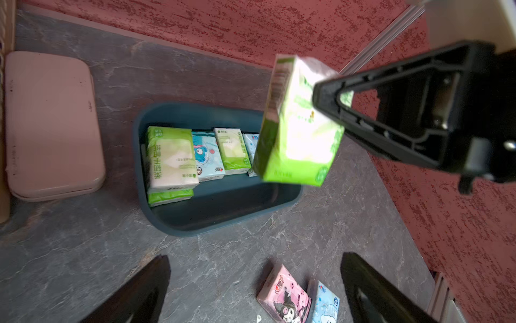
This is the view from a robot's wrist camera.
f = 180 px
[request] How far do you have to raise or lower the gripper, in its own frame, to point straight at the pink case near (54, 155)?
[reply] 0.9 centimeters up relative to the gripper axis.
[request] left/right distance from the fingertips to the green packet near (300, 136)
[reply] About 2.8 centimeters right.
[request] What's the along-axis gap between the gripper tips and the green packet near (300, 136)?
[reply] Roughly 4.8 centimeters ahead of the tips.
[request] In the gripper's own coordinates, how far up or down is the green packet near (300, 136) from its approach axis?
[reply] Approximately 4.8 centimeters up.
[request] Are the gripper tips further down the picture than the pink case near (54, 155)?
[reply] Yes.
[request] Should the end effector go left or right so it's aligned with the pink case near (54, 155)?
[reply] The pink case near (54, 155)? left.
